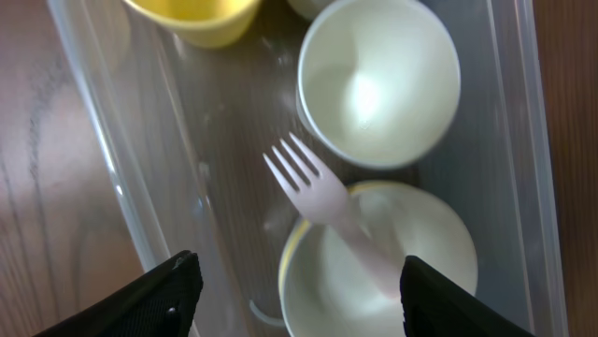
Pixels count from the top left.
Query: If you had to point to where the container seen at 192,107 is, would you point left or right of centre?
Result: left
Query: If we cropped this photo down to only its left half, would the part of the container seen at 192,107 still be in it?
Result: yes
